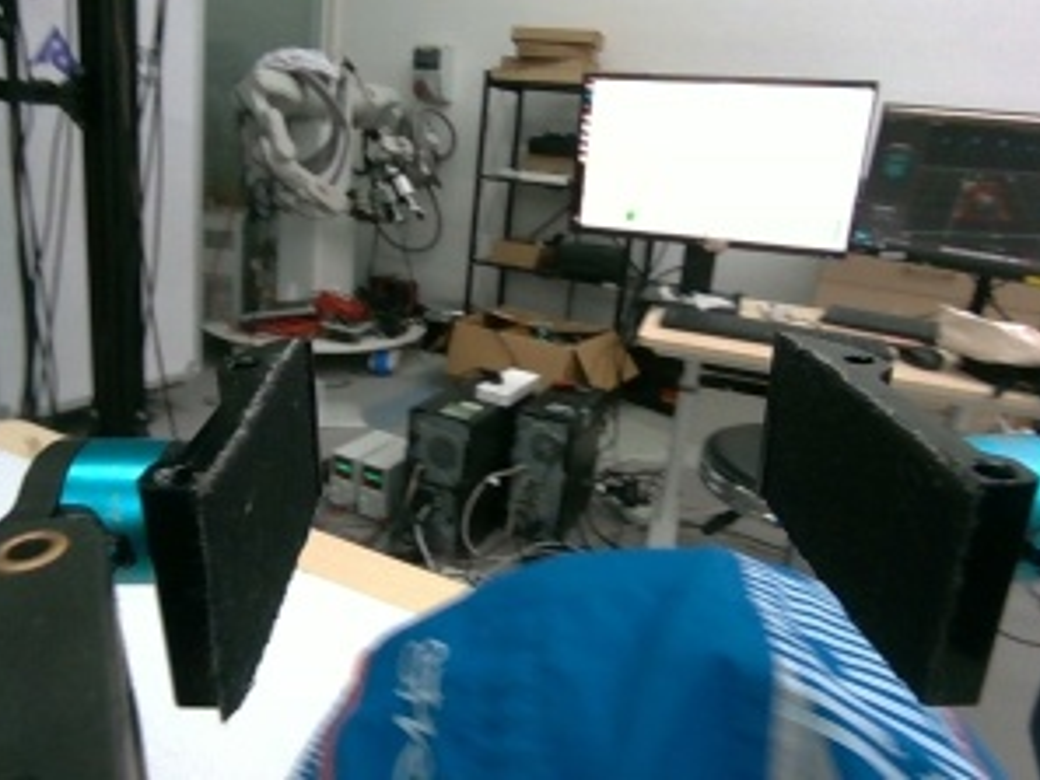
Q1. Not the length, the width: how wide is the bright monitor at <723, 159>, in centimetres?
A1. Approximately 35.5 cm.

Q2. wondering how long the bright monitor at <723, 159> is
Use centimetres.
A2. Approximately 61.0 cm.

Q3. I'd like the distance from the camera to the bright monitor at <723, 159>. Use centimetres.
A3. Approximately 168.9 cm.

